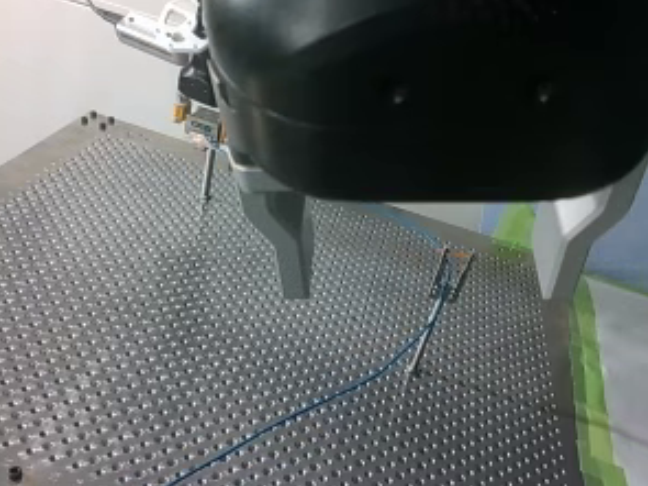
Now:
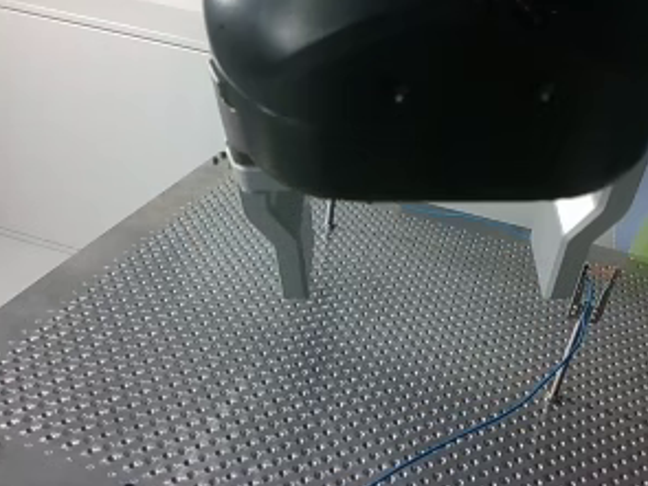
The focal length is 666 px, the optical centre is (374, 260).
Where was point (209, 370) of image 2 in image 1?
[70, 341]
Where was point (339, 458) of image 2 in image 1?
[203, 429]
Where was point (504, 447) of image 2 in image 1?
[365, 416]
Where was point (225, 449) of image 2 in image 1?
[84, 421]
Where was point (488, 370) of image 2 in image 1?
[355, 344]
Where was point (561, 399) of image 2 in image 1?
[420, 371]
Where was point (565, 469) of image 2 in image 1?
[419, 436]
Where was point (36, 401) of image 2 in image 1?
out of view
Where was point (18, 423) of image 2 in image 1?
out of view
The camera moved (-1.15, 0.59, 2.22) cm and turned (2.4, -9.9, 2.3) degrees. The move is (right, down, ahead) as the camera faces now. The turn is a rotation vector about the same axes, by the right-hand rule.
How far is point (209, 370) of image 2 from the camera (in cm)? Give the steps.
Same point in image 1: (70, 341)
Lens distortion: small
With the camera's turn undone = (70, 341) rotated by (-2.4, 9.9, -2.3) degrees = (202, 373)
Disparity in x = 202 − 209 = -7 px, too small to triangulate
Estimated depth ≈ 68.1 cm
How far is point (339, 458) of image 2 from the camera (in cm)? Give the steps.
Same point in image 1: (203, 429)
Lens distortion: small
With the camera's turn undone = (203, 429) rotated by (-2.4, 9.9, -2.3) degrees = (328, 458)
Disparity in x = 328 − 339 = -11 px
Pixels from centre = 328 − 374 = -46 px
Depth = (focal length × move right − pixels from centre × move ahead) / disparity = (666 × (-1.15) − (-46) × 2.22) / (-11) = (-765.9 − (-102.12)) / (-11) = -663.78 / (-11) = 60.3 cm
